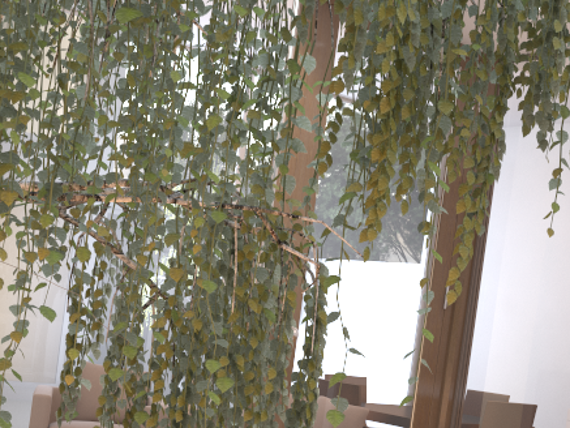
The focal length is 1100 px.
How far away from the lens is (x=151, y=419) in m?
2.31

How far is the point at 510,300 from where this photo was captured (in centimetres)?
524

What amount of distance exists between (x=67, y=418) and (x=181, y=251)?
613 millimetres

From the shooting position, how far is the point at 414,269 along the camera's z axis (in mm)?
5357

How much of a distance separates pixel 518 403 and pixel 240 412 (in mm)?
3324

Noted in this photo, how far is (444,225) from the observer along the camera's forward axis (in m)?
5.45

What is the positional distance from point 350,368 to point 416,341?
40 centimetres

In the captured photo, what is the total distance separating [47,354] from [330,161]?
2.75 m

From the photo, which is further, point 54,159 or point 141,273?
point 141,273

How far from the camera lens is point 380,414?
17.2 ft

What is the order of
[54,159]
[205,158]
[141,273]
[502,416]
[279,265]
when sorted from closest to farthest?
1. [205,158]
2. [54,159]
3. [141,273]
4. [279,265]
5. [502,416]

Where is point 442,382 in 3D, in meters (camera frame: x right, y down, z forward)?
(0.74, 0.82, 5.44)

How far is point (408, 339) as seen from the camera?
534 centimetres

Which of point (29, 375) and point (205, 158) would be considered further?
point (29, 375)

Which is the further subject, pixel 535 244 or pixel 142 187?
pixel 535 244

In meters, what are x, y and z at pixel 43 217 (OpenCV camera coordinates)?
(-0.28, 0.01, 1.47)

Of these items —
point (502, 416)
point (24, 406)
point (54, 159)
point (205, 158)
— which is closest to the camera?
point (205, 158)

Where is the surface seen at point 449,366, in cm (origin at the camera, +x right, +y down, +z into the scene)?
(77, 73, 543)

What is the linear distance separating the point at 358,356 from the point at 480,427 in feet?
2.30

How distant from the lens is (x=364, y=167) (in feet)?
6.26

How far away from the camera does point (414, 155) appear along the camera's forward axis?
1.76 metres

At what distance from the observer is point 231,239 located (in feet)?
7.33

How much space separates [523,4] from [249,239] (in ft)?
2.03
